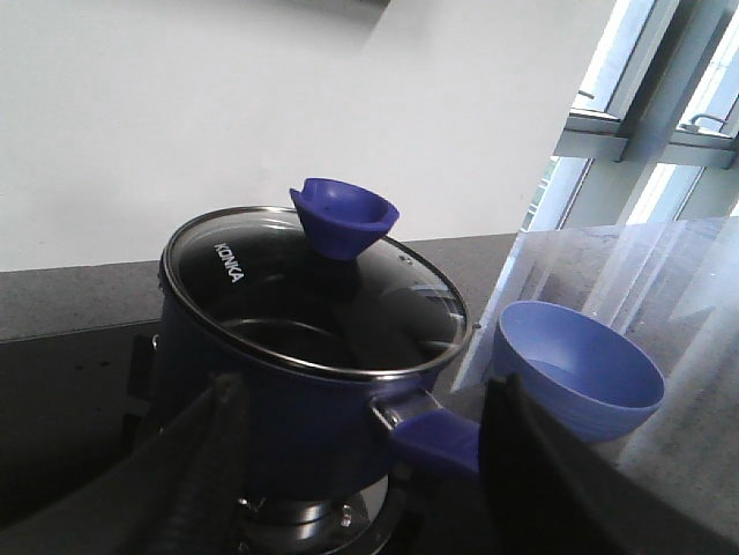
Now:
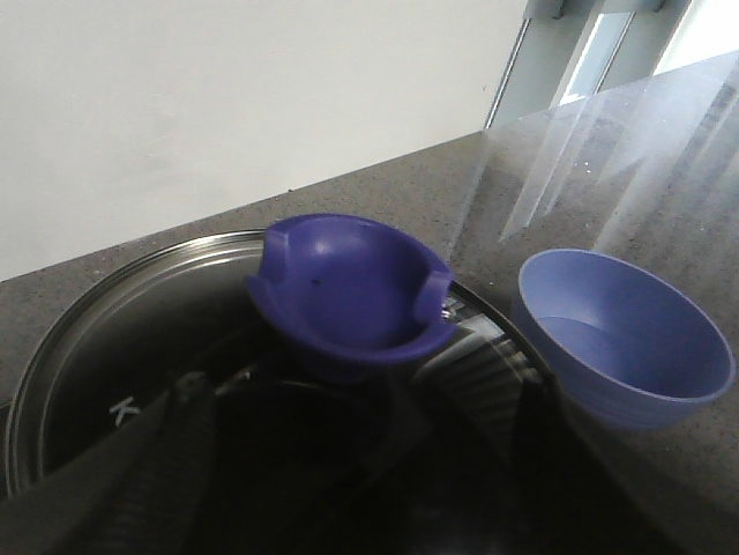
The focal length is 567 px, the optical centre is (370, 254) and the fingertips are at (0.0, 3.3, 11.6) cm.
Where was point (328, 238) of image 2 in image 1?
[337, 191]
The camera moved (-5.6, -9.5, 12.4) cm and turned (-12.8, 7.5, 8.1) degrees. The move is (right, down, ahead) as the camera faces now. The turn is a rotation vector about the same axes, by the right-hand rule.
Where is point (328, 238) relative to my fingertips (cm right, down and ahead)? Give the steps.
Match in image 1: (337, 191)
Lens distortion: small
With the camera's turn undone = (337, 191) rotated by (12.8, -7.5, -8.1) degrees = (239, 66)
Disparity in y = 66 - 238 = -172 px
Pixels from centre = 66 - 254 = -188 px
Depth = (focal length × move down - pixels from centre × move ahead) / disparity = (567 × (-9.5) - (-188) × 12.4) / (-172) = (-5386.5 - (-2331.2)) / (-172) = -3055.3 / (-172) = 17.8 cm
Right of the camera = (x - centre x) × depth / focal length = (328 - 370) × 17.8 / 567 = -1.3 cm
Down from the camera = (y - centre y) × depth / focal length = (238 - 254) × 17.8 / 567 = -0.5 cm
Offset = (right, down, depth) - fingertips = (-1.3, -0.5, 17.8) - (0.0, 3.3, 11.6) = (-1.3, -3.8, 6.2) cm
Between the fingers? no
